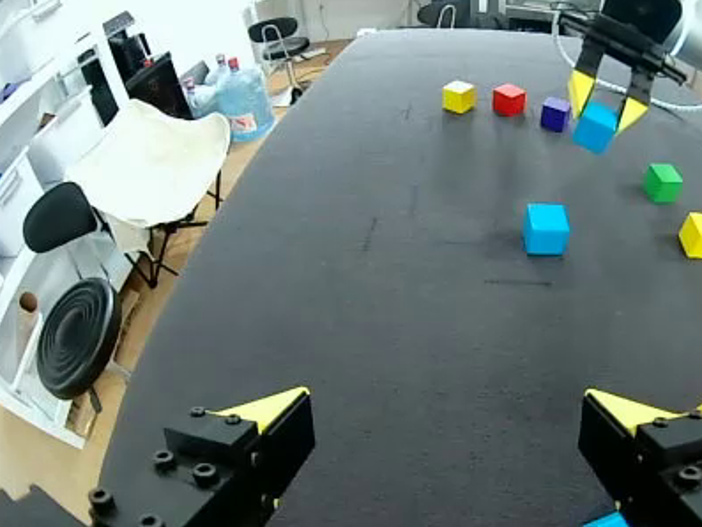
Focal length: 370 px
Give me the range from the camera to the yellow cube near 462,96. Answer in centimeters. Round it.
Its depth is about 41 centimeters.

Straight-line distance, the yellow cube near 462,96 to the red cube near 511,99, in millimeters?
Best guess: 62 millimeters.

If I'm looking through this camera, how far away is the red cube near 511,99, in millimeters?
That's 392 millimeters.

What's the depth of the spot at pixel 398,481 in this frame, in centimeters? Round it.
Roughly 19 centimeters.

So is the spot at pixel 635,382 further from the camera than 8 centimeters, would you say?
yes

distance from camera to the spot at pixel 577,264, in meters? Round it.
Maybe 0.26 meters.

